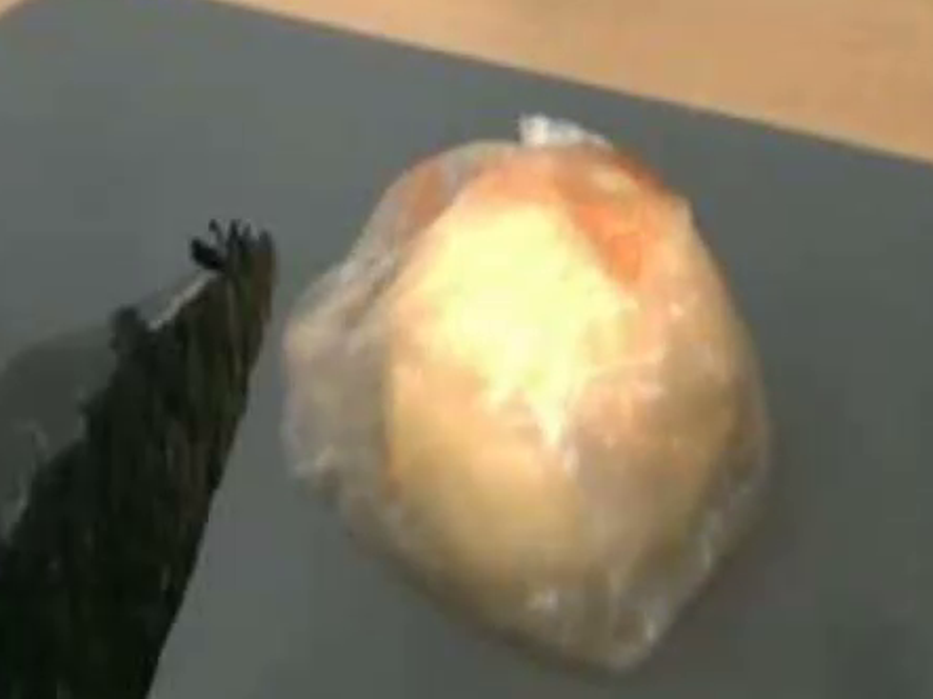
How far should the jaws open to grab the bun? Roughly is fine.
9cm
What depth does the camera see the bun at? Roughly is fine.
18cm
